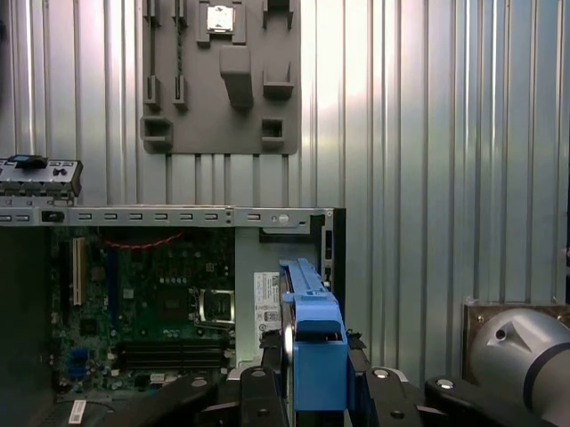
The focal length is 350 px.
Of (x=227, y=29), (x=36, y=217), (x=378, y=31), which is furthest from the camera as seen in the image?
(x=378, y=31)

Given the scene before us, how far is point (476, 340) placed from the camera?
1.632 feet

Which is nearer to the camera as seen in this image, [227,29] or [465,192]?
[227,29]

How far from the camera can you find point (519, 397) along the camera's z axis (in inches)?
16.85

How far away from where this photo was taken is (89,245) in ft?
1.502

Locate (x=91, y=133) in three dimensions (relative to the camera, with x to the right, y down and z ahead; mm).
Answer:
(-262, -114, 472)

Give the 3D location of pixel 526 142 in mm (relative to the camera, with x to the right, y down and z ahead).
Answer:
(353, -110, 508)

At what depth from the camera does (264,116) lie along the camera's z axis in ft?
1.568

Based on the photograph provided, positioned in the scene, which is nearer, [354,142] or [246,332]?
[246,332]

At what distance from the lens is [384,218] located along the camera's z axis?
49.8 cm

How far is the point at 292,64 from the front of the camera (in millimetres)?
478

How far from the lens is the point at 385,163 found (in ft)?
1.630

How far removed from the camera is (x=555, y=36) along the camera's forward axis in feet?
1.663

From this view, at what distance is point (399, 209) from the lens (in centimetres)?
50.0

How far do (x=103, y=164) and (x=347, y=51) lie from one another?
37.0 cm

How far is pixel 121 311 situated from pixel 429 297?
427 mm

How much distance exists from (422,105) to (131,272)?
0.463 m

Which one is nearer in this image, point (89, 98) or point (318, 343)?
point (318, 343)

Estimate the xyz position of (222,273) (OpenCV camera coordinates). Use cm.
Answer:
(-8.3, 7.4, 46.8)

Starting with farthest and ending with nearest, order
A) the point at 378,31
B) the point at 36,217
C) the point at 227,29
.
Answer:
the point at 378,31 → the point at 227,29 → the point at 36,217

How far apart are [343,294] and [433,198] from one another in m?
0.258

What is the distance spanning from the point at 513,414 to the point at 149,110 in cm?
48.2

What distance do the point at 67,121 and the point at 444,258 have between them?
0.558 meters
